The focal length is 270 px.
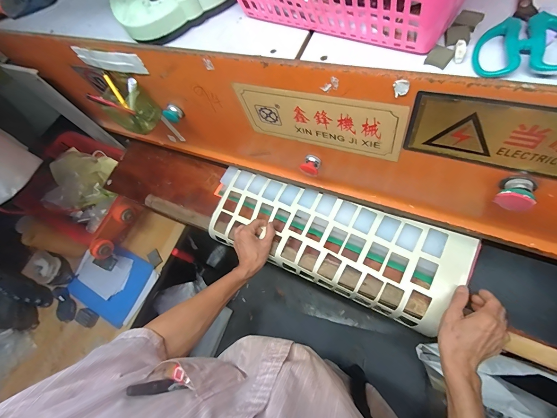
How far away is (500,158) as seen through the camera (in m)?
0.345

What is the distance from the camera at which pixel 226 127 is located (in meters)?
0.751

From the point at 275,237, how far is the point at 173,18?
461 mm

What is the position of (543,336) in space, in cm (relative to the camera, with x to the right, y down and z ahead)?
(48.2, 23.1, 49.8)

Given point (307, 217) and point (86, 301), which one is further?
point (86, 301)

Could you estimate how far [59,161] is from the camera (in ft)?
3.618

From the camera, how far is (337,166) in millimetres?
659

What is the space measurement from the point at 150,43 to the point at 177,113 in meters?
0.158

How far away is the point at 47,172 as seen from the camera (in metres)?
1.085

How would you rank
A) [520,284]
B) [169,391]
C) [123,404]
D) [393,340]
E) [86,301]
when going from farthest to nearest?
[393,340], [86,301], [520,284], [169,391], [123,404]

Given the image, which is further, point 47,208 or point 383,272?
point 47,208

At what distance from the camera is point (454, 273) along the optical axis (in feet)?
1.716

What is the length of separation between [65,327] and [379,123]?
1168mm

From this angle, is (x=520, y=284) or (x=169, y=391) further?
(x=520, y=284)

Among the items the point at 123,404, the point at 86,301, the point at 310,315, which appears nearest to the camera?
the point at 123,404

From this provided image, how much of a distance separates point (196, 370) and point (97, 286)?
860 mm

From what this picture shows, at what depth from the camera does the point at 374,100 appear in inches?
13.70

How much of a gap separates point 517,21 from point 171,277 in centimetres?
136.1

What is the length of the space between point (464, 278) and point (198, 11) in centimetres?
66.2

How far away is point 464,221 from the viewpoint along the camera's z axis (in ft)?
1.677

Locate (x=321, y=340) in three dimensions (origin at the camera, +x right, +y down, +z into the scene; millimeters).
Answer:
(223, 685, 1427)

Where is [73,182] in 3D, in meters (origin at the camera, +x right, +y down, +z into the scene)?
(-0.791, -0.101, 1.056)

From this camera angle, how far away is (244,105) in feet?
1.558
